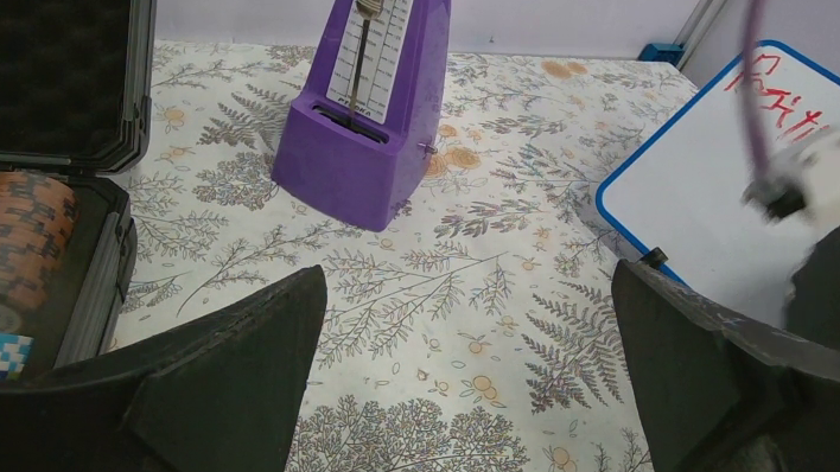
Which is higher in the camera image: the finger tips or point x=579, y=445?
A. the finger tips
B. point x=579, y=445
A. the finger tips
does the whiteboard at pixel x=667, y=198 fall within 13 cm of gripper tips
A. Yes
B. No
B. No
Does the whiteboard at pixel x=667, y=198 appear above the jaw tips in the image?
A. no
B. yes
B. yes
